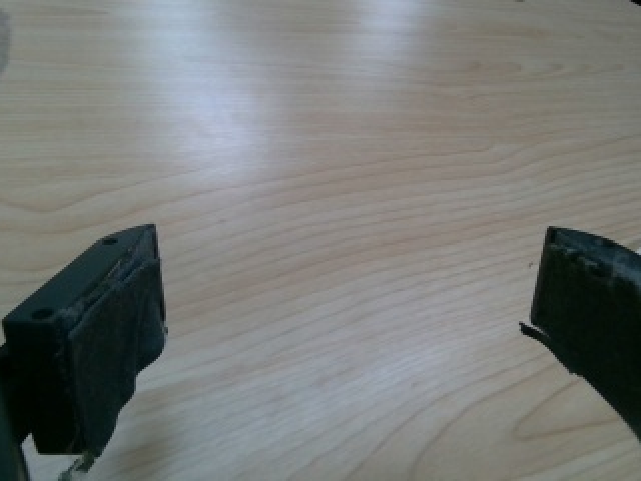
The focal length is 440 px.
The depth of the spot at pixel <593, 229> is 22cm.
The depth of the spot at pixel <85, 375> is 6cm.
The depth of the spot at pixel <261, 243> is 16cm.
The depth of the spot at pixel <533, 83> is 33cm.
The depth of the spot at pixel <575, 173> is 25cm.
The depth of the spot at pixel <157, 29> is 25cm.
